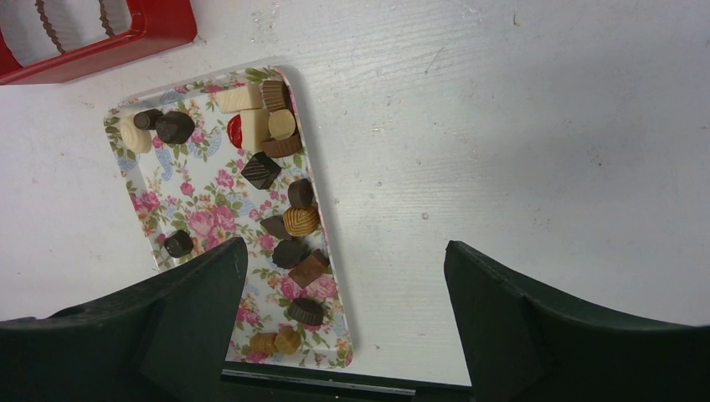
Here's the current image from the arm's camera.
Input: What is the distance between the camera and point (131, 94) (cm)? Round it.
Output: 36 centimeters from the camera.
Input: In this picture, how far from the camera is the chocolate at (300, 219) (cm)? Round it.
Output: Approximately 32 centimeters.
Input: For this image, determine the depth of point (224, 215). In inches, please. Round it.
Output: 14 inches.
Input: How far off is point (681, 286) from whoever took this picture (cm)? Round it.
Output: It's roughly 26 centimeters from the lens.
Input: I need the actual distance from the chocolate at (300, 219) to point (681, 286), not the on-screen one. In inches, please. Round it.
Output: Approximately 12 inches.
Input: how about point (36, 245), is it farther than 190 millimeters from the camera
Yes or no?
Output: Yes.
